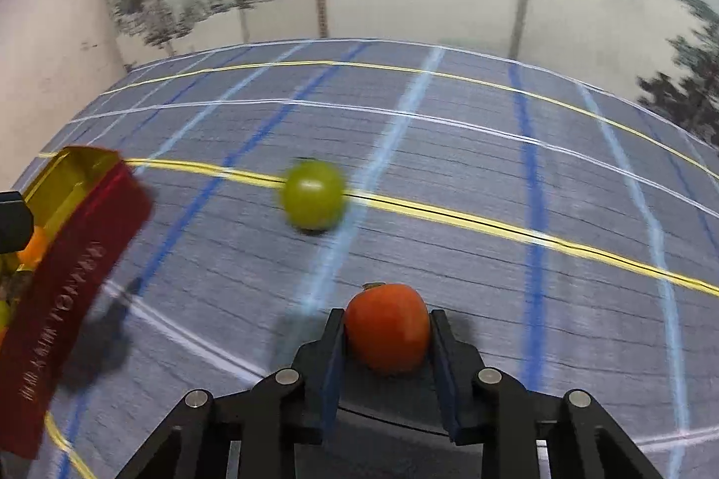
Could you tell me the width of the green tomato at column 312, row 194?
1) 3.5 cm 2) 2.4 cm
1
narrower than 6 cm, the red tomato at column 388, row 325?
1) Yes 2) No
1
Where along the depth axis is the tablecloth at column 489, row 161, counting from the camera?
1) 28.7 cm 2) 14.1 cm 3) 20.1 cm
3
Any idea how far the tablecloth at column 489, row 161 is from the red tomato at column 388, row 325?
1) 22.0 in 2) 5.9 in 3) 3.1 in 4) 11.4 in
2
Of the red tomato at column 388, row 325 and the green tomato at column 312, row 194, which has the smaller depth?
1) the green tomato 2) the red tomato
2
